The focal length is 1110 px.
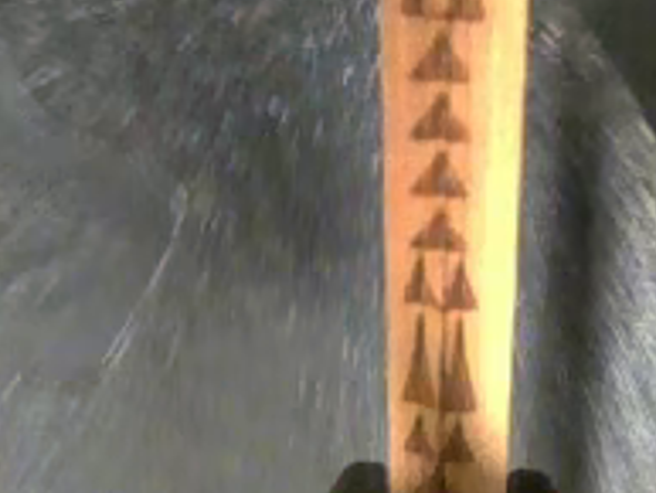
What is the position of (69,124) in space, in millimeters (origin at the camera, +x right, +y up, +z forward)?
(-24, 12, 108)

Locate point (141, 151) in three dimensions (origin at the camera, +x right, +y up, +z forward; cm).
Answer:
(-1.8, 0.9, 10.9)

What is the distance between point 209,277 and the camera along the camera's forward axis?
11.5 centimetres

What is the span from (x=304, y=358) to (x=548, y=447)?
30mm

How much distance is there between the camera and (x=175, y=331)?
0.388ft

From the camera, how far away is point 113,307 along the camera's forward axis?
11.7 cm

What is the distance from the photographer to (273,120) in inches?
4.23

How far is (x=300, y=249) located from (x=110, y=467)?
1.32 inches

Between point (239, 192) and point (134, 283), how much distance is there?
0.01 m

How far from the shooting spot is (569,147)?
0.357ft

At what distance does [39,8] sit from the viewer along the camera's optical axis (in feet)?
0.34

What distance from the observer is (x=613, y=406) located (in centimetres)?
12.3

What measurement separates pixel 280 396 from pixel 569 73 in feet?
0.15

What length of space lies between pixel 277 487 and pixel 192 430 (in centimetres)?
1.2

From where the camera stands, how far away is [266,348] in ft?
0.39

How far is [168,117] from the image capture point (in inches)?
4.23

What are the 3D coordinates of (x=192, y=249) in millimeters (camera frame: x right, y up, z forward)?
(-13, 0, 114)
